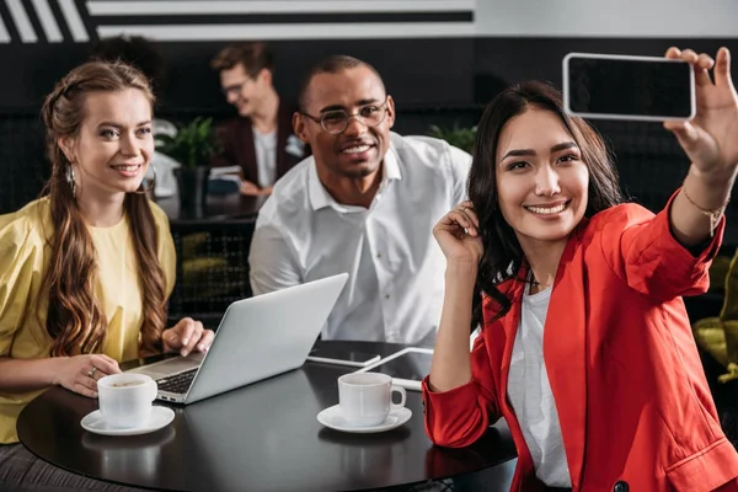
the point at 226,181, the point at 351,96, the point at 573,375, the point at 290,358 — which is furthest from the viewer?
the point at 226,181

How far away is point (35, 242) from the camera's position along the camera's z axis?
240 centimetres

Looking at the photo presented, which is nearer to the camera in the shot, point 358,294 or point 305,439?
point 305,439

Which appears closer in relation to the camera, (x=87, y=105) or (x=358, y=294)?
(x=87, y=105)

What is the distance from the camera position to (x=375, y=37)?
6.75 meters

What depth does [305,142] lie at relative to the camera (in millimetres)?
3131

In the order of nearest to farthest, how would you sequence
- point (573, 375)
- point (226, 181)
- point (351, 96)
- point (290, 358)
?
point (573, 375)
point (290, 358)
point (351, 96)
point (226, 181)

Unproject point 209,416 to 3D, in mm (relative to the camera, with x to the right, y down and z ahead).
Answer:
(-303, 324, 1988)

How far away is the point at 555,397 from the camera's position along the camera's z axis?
68.9 inches

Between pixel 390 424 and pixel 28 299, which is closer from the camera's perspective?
pixel 390 424

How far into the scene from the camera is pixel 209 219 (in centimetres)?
399

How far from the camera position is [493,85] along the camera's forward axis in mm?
6574

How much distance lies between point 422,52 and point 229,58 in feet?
4.18

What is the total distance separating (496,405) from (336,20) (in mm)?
5166

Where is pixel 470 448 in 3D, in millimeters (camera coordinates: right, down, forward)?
(178, 356, 1839)

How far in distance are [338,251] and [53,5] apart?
13.9ft

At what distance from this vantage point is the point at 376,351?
250 centimetres

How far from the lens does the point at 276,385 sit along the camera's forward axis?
221 cm

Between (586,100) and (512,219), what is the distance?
1.85 ft

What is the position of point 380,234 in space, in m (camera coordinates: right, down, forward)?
(0.03, -0.03, 3.07)

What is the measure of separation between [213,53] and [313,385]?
16.0 feet

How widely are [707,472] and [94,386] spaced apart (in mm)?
1217

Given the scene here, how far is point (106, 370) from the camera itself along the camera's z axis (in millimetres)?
2182
